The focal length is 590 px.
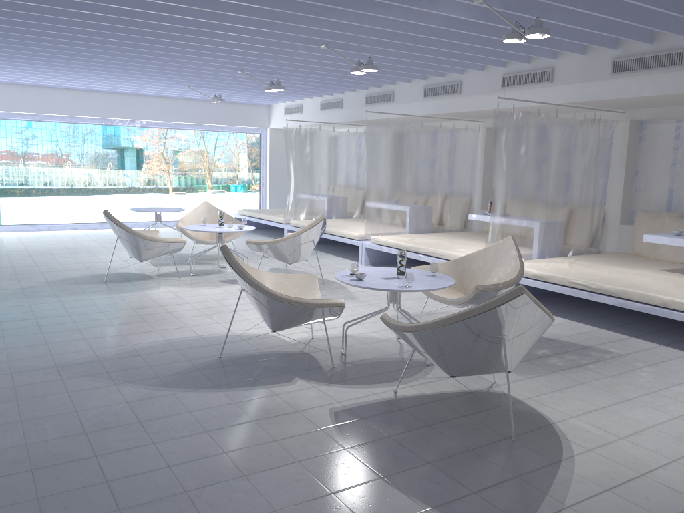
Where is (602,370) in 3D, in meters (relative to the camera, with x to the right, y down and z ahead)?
(1.72, 0.75, 3.91)

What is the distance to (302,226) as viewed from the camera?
907cm

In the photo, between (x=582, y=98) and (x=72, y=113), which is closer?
(x=582, y=98)

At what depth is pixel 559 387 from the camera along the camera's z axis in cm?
358

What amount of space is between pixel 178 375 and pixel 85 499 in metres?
1.36

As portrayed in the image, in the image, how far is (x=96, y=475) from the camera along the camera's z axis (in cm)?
243

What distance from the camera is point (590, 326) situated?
502cm

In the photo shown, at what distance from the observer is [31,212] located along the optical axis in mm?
11672

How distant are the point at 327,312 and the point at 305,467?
128cm

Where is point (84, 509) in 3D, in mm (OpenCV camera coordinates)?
(-954, 940, 2196)

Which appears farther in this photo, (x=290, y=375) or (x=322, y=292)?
(x=322, y=292)

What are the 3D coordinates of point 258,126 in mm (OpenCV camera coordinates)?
(-1694, -2647, 12067)

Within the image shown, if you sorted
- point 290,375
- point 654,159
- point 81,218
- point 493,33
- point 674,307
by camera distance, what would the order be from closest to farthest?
1. point 290,375
2. point 674,307
3. point 493,33
4. point 654,159
5. point 81,218

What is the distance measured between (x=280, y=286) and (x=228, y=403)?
1272 millimetres

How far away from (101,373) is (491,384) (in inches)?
93.5

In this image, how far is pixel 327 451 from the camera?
2701mm

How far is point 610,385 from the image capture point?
363cm

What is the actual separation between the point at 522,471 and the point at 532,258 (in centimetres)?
394

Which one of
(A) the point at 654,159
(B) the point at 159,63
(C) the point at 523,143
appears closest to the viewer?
(C) the point at 523,143

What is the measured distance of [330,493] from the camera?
2.35 metres

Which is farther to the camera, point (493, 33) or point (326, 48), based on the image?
point (326, 48)

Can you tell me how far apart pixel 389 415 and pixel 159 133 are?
1108 cm

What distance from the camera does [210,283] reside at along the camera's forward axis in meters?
6.33
